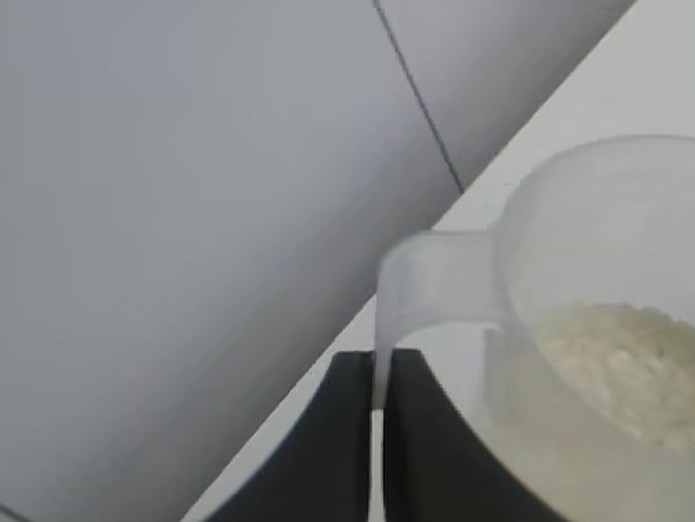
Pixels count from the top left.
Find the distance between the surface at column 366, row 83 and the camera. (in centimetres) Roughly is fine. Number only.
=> 48
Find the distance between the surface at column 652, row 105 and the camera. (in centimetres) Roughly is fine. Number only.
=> 47
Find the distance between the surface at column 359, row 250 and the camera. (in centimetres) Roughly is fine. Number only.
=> 54
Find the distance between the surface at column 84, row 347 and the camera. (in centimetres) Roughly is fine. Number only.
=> 42
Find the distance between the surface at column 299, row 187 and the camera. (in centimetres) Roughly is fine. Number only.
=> 48
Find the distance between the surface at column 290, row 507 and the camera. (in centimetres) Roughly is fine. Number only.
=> 7
